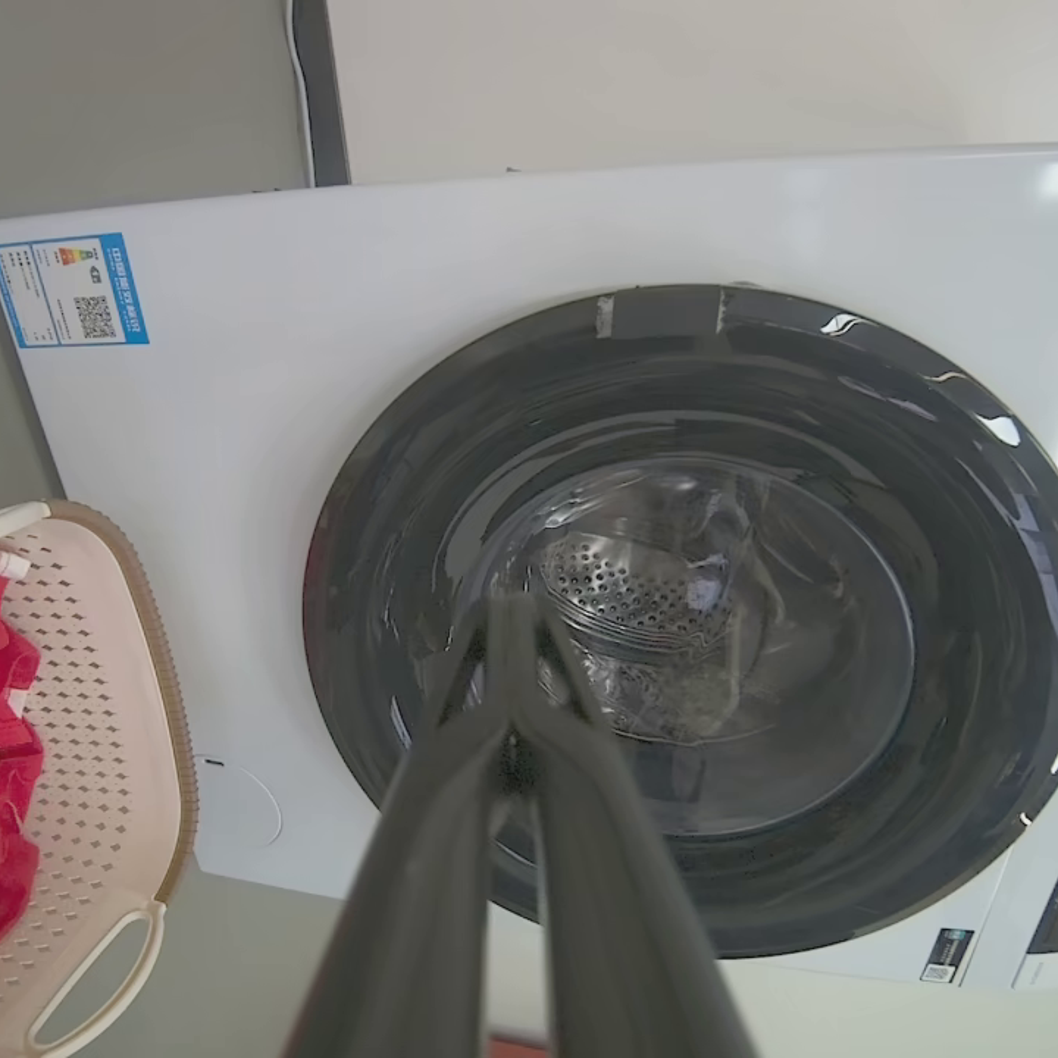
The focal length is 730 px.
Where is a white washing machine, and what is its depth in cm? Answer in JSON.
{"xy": [904, 423], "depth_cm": 38.5}
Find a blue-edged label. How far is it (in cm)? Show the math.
Position in the image: (68, 281)
Edge pixels: (62, 239), (73, 344)
Apparent span = √((73 − 62)² + (344 − 239)²) = 106 px
Real span ≈ 6.2 cm
Depth = focal length × real span / apparent span = 730 × 6.2 / 106 = 42.7 cm
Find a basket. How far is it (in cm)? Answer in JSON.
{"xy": [41, 957], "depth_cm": 42.0}
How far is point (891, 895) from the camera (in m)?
0.466
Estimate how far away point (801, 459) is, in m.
0.421
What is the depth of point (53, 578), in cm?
43.2
